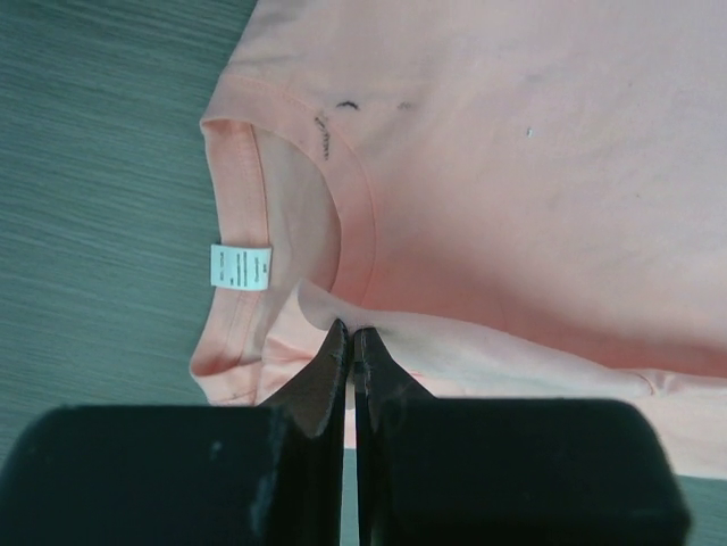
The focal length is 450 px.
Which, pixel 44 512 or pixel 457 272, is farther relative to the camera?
pixel 457 272

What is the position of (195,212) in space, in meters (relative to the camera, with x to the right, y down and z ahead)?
(-0.097, -0.036, 0.256)

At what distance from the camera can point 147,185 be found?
25.1cm

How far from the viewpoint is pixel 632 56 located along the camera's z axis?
228mm

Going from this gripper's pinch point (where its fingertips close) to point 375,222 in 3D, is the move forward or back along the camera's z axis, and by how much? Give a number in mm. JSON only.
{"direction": "forward", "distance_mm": 107}

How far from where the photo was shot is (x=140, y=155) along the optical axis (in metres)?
0.245

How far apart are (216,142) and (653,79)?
235 millimetres

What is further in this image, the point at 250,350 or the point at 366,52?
the point at 250,350

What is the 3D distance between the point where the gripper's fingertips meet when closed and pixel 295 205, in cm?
12.4

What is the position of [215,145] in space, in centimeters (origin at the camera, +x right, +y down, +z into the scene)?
(-8.1, -7.1, 24.1)

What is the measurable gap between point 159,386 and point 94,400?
48 millimetres

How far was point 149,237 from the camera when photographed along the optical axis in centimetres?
26.0

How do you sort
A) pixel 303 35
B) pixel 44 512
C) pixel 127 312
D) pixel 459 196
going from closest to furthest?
pixel 44 512 < pixel 303 35 < pixel 459 196 < pixel 127 312

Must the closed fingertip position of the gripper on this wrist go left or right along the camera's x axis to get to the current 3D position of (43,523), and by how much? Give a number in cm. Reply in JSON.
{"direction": "left", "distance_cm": 1.8}

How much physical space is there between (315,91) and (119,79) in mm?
104

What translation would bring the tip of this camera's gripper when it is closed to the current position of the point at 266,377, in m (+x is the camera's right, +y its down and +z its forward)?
(-0.056, 0.043, 0.120)

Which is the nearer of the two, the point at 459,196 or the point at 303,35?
the point at 303,35

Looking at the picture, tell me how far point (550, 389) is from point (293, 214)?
18.1 cm

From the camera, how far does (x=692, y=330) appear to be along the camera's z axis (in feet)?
0.909

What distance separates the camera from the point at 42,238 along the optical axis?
0.857ft

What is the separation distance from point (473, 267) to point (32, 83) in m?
0.262

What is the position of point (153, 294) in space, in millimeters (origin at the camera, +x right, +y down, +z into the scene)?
(-129, 11, 272)

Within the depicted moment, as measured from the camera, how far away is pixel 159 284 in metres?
0.270

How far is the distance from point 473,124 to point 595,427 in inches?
9.03

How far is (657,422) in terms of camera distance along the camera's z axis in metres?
0.290

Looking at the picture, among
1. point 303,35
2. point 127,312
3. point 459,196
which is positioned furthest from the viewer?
point 127,312

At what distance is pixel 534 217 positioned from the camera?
0.255m
